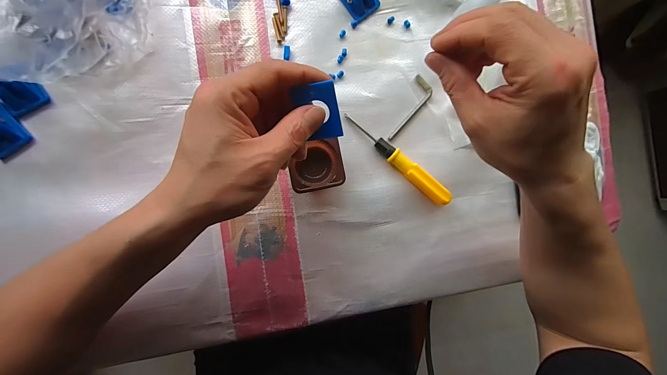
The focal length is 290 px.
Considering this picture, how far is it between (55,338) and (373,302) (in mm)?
264

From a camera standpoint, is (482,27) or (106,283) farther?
(106,283)

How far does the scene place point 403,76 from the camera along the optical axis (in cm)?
32.8

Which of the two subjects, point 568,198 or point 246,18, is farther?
point 246,18

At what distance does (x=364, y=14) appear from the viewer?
0.319m

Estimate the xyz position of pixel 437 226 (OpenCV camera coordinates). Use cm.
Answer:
(11.6, 4.3, 32.7)

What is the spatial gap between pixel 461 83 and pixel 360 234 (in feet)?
0.593

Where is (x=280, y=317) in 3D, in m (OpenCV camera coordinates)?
(-0.054, 0.133, 0.300)

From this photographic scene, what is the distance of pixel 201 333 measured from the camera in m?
0.290

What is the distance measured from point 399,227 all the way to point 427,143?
101 millimetres

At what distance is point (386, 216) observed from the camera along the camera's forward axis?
32.1cm

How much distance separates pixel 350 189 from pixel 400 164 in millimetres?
59

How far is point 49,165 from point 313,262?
0.274 meters

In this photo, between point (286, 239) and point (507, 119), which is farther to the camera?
point (286, 239)

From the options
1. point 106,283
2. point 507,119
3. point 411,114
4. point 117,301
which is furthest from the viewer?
point 411,114

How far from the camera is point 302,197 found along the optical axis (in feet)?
1.011

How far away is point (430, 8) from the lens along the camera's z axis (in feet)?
1.091

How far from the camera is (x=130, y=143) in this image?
28.8 centimetres

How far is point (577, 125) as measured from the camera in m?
0.175

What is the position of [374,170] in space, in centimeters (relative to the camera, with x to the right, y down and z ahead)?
(4.5, -1.9, 32.0)

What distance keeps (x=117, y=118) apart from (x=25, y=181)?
4.07 inches

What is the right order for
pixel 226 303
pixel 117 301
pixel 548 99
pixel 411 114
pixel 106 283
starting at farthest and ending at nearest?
pixel 411 114 → pixel 226 303 → pixel 117 301 → pixel 106 283 → pixel 548 99

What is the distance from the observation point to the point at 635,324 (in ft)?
0.864
